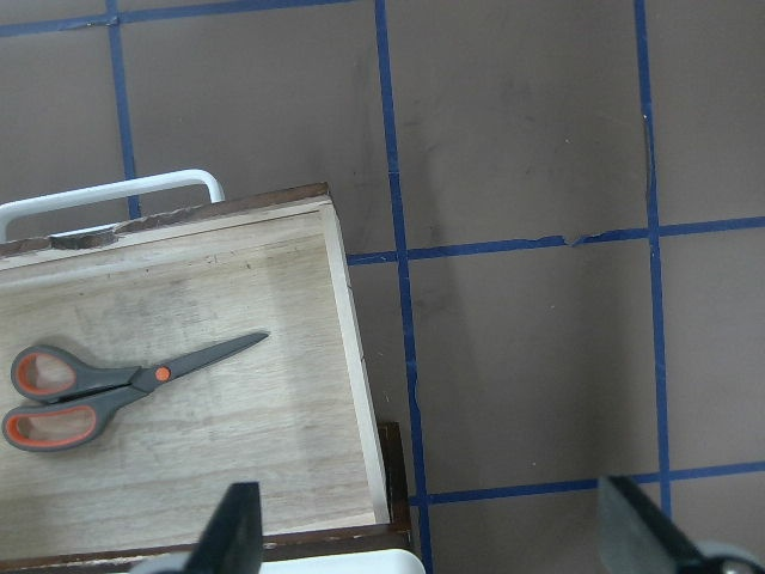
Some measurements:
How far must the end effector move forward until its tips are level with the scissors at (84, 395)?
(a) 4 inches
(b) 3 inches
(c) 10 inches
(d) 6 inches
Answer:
(c) 10 inches
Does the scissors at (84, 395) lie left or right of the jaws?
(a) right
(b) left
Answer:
(b) left
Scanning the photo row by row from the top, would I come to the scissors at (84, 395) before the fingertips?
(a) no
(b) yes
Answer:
(b) yes
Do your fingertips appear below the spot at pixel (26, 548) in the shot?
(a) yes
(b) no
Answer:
(b) no
